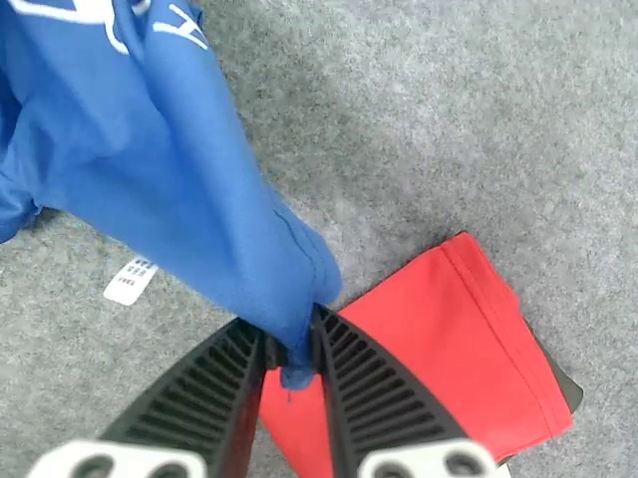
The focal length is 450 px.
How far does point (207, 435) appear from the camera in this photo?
83 mm

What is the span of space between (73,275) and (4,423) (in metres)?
0.094

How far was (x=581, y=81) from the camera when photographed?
32.1 centimetres

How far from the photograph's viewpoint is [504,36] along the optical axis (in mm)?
304

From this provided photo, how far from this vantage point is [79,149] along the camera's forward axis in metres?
0.198

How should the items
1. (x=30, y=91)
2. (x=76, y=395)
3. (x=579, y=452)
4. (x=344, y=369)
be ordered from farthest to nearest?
(x=579, y=452)
(x=76, y=395)
(x=30, y=91)
(x=344, y=369)

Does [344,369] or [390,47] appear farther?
[390,47]

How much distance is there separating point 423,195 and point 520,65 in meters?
0.113

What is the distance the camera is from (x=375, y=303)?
0.906 feet

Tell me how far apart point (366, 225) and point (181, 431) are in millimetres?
222

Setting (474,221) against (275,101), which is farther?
(474,221)

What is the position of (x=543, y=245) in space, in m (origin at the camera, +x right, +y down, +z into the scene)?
(0.156, 0.004, 0.328)

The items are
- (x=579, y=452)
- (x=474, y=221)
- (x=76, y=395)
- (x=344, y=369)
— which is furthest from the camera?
(x=579, y=452)

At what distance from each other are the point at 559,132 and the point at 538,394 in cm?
18.0

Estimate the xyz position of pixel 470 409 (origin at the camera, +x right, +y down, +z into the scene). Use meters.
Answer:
(0.087, 0.105, 0.278)

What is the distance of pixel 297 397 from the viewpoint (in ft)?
0.854

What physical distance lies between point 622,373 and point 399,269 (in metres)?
0.212

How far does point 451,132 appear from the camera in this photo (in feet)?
0.989

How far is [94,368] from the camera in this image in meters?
0.264

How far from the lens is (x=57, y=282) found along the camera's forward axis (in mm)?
255

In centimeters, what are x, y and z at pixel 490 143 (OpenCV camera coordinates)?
(11.1, -6.6, 30.9)

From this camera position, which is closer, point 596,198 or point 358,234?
point 358,234

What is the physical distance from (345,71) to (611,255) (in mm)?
244
